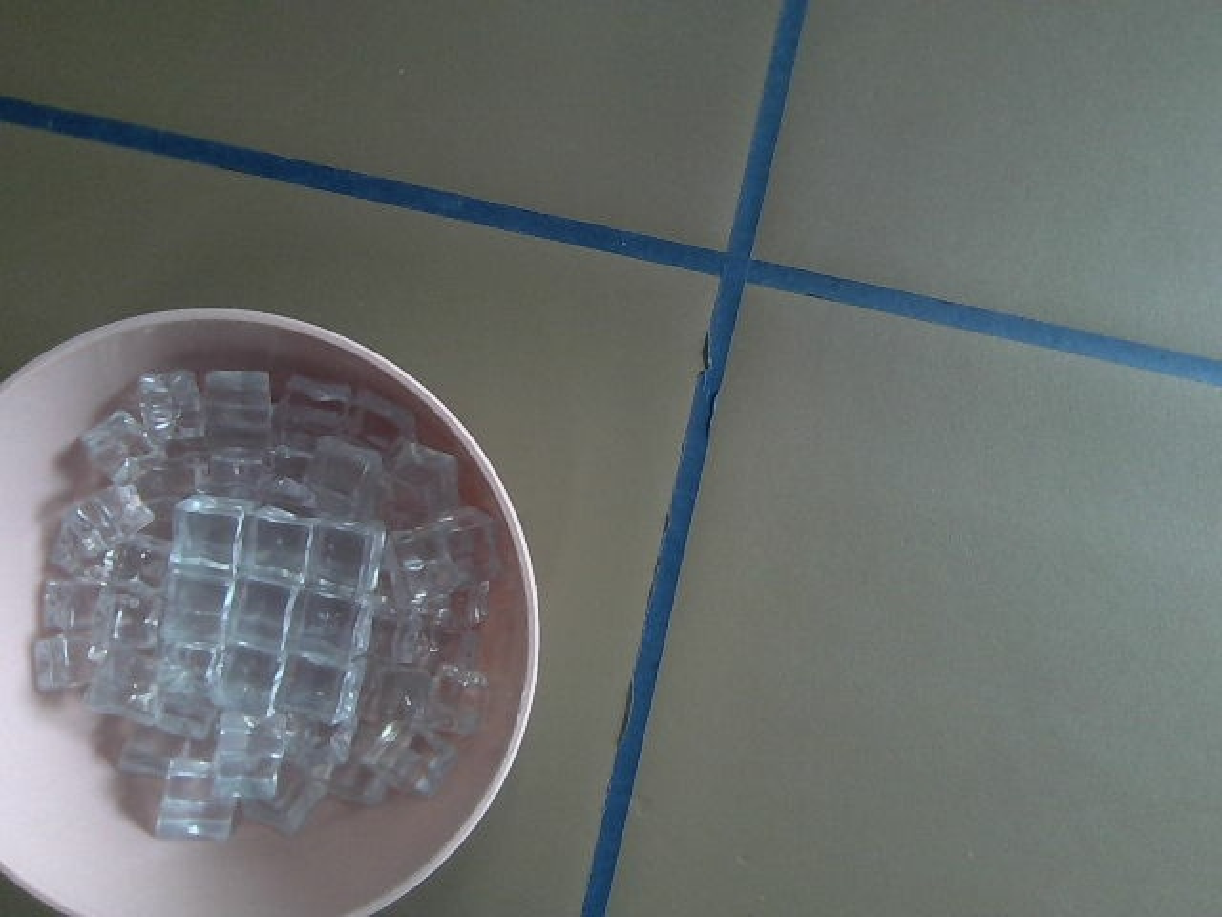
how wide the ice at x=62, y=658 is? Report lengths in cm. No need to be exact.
2

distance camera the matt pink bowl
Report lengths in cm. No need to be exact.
30

